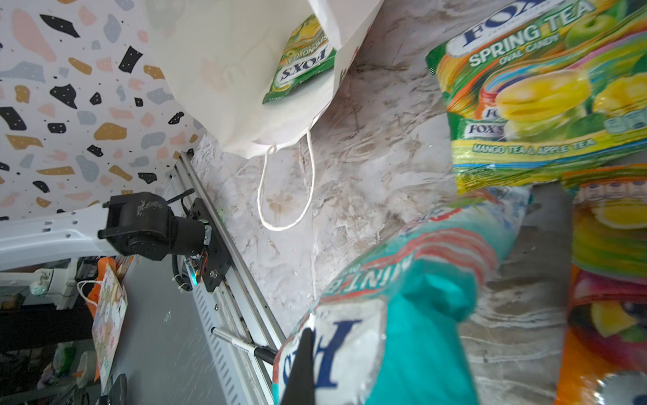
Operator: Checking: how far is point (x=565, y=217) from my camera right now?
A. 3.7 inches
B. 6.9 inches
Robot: B. 6.9 inches
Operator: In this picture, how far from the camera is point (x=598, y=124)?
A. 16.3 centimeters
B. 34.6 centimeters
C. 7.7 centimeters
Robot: A. 16.3 centimeters
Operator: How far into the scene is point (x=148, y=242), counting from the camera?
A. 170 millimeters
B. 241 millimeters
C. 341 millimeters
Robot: C. 341 millimeters
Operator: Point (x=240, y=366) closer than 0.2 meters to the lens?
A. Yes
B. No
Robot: B. No
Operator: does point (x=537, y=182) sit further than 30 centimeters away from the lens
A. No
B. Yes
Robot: A. No
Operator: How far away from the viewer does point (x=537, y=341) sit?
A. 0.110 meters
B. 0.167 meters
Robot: B. 0.167 meters
